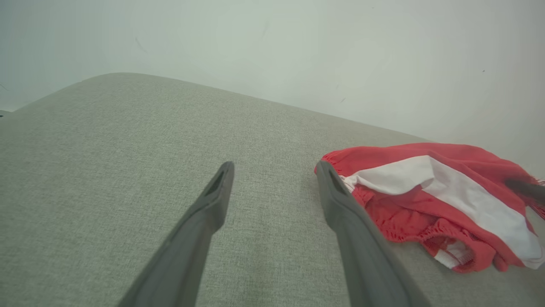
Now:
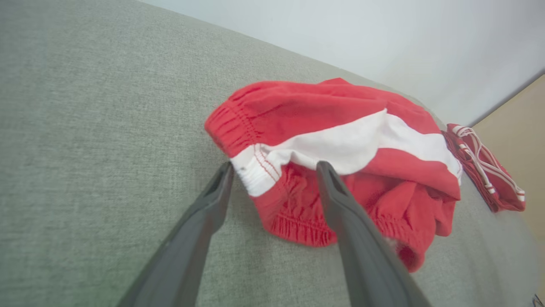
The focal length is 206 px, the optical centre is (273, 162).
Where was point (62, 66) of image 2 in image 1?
[247, 137]
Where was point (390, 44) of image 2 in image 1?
[454, 108]
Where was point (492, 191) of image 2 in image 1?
out of view
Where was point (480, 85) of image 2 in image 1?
out of view
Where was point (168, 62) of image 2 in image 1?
[292, 134]
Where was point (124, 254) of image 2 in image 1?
[292, 225]
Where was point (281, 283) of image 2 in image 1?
hidden
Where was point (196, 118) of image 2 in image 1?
[313, 164]
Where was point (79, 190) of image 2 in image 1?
[269, 193]
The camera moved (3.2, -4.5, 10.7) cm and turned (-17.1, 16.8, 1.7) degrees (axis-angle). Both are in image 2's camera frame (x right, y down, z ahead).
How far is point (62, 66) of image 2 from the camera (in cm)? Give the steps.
Same point in image 1: (247, 137)
Lens distortion: too large to triangulate
Estimated depth ≈ 13.5 cm
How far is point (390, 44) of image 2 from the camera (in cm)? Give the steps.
Same point in image 1: (454, 108)
Lens distortion: too large to triangulate
Estimated depth ≈ 59.9 cm
